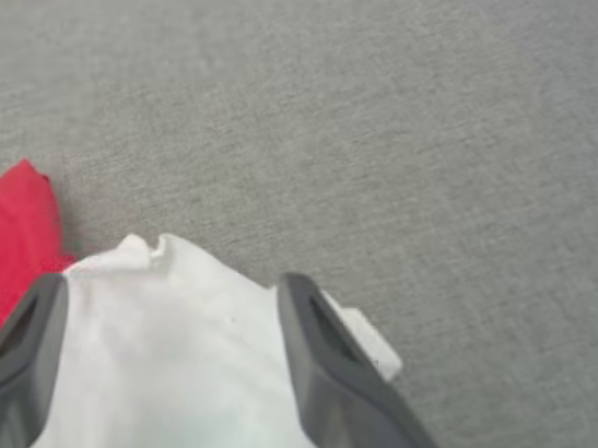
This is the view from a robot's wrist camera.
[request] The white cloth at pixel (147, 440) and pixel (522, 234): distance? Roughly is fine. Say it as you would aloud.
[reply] Thirteen centimetres.
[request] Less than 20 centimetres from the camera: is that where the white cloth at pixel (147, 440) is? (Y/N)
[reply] Y.
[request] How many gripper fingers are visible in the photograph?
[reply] Two gripper fingers.
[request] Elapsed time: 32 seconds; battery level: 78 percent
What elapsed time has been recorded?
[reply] The recorded elapsed time is 32 seconds.
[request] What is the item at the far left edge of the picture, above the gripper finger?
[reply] It is a bright red item that appears to be made of fabric.
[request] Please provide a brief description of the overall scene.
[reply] The photograph shows a plain grey, textured surface viewed from close range. A white piece of fabric lies across the lower part of the view, with a red item partly visible at the left edge. Two dark gripper fingers extend into the frame from the bottom.
